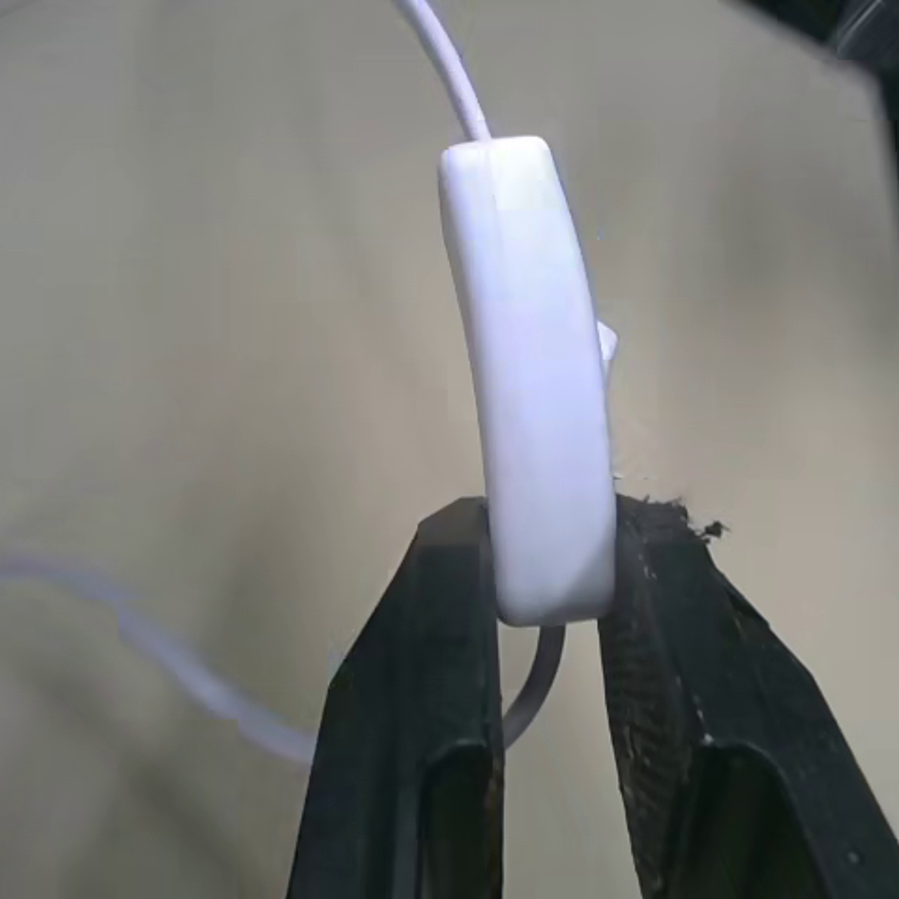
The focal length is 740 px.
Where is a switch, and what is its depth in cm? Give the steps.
Location: (532, 394)
Edge pixels: (501, 139), (570, 622)
Size in pixels = √((570 - 501)² + (622 - 139)²) = 488 px
Actual size ≈ 5.5 cm
Depth = focal length × actual size / size in pixels = 740 × 5.5 / 488 = 8.3 cm
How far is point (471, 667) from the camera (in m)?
0.065
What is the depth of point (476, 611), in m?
0.069
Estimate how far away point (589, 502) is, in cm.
8.0
